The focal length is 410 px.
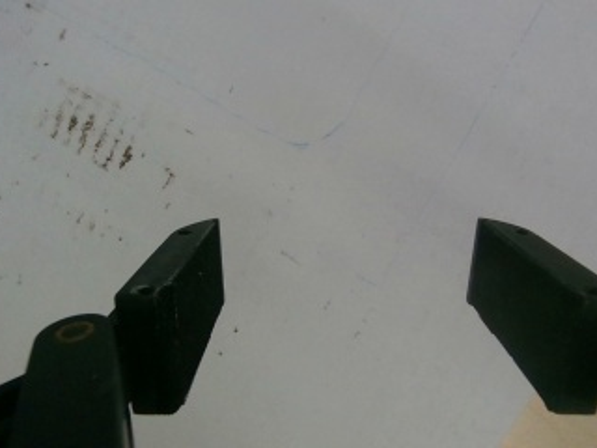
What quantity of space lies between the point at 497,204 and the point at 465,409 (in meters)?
0.135

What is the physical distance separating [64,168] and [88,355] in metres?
0.266

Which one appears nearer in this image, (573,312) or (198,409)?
(573,312)

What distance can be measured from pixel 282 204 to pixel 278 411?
14.1 cm

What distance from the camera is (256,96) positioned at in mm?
266

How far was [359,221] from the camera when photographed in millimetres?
262

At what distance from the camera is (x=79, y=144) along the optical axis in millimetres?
283

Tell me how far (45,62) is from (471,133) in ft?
0.952

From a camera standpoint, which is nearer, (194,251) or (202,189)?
(194,251)

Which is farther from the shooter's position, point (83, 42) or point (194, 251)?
point (83, 42)

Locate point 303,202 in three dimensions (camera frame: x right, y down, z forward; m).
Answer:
(0.003, -0.014, 0.266)

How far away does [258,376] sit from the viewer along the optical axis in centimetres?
27.6

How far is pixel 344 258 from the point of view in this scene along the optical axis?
265 millimetres

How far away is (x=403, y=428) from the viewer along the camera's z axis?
26.6cm

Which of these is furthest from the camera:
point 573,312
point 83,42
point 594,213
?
point 83,42

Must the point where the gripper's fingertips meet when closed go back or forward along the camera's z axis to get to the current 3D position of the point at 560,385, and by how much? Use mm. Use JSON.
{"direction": "back", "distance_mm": 41}

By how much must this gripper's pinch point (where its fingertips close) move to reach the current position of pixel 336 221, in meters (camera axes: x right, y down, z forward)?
(0.013, -0.008, 0.152)

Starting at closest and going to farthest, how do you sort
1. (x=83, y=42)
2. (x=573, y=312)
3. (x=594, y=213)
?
(x=573, y=312)
(x=594, y=213)
(x=83, y=42)

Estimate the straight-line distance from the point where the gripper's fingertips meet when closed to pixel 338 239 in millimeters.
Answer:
153

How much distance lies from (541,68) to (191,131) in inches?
8.91

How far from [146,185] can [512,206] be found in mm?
240

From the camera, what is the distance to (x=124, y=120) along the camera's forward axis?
0.278 m

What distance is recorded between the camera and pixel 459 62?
25.0cm

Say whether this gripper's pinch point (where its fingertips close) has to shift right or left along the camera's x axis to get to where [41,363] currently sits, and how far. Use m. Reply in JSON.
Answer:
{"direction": "left", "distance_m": 0.049}

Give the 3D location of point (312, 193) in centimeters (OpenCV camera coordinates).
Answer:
(0.9, -2.0, 26.5)

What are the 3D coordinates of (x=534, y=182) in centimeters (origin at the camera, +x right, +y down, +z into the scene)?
(14.8, -2.6, 24.9)

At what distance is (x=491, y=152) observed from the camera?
9.86 inches
